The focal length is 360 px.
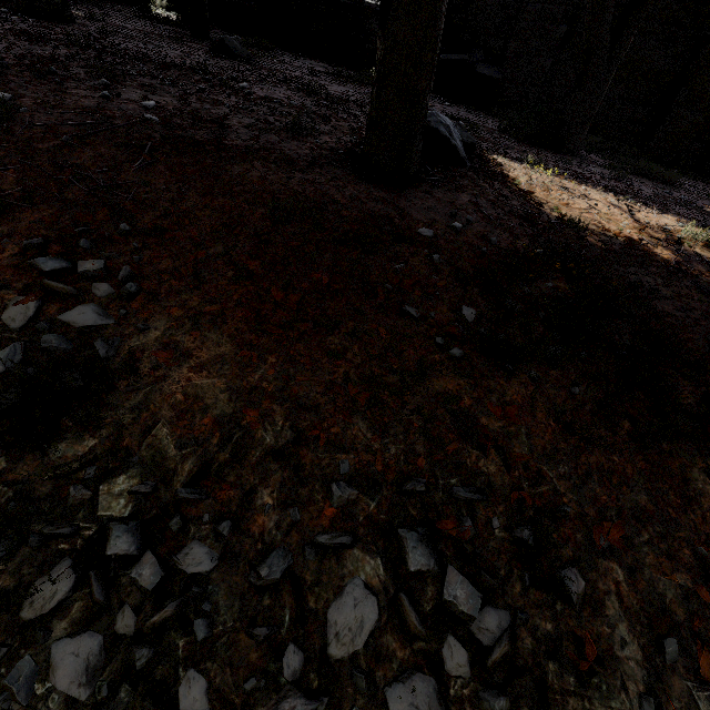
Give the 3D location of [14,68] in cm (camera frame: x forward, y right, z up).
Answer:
(360, -345, 291)

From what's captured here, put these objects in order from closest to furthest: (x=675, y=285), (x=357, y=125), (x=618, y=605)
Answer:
(x=618, y=605) < (x=675, y=285) < (x=357, y=125)

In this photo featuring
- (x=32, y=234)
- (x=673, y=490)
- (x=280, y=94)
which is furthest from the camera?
(x=280, y=94)

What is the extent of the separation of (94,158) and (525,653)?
3.88 meters

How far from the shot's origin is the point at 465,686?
4.12ft

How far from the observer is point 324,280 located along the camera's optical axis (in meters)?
2.16

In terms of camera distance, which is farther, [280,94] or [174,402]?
[280,94]

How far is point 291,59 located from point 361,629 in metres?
12.7

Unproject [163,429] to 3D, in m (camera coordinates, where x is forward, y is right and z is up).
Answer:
(1.59, -0.86, -0.34)

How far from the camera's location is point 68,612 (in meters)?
1.22

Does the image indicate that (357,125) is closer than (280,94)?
Yes

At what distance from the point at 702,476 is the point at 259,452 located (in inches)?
88.9

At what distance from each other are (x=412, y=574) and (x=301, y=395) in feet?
2.98

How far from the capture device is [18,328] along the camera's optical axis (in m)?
1.76

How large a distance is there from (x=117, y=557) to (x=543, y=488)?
1820 mm

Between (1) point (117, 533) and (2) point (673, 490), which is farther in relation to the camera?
(2) point (673, 490)

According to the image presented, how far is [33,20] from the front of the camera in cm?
569

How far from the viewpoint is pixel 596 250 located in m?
3.23

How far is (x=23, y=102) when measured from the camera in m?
3.07

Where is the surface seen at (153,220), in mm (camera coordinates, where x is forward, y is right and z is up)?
(2354, -1335, 894)

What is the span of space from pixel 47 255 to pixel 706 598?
3616mm

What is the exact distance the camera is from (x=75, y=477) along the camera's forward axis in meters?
1.44

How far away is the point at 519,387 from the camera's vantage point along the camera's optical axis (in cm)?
199
